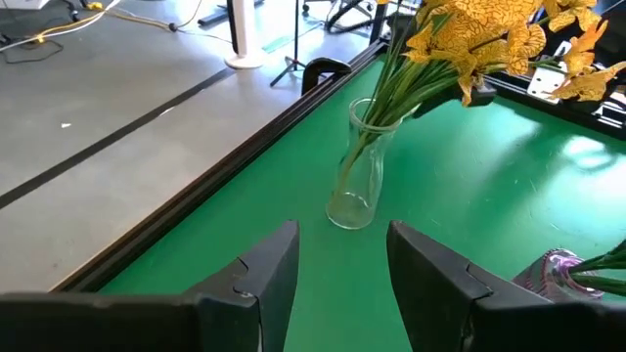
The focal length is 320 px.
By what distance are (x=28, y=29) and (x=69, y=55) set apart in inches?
20.53

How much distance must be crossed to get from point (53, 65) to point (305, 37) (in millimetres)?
1872

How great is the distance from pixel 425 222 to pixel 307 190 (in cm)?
15.0

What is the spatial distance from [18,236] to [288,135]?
152.3cm

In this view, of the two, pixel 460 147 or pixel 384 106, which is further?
pixel 460 147

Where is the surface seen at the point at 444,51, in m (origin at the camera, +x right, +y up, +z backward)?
(0.066, 0.066, -0.162)

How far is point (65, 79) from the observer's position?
2.11 meters

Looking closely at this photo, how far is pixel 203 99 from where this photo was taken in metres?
2.04

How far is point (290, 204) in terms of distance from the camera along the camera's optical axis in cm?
38.5

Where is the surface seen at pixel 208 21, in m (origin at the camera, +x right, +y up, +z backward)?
(-0.948, 1.394, -2.775)

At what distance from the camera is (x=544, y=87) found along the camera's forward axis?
1.896 ft

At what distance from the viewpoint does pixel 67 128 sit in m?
1.79

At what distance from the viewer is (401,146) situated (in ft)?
1.55

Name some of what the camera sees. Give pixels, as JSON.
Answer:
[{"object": "clear vase", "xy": [356, 176]}]

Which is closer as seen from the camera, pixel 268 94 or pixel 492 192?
pixel 492 192

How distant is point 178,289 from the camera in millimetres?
308

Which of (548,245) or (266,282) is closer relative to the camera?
(266,282)

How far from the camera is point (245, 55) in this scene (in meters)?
2.35
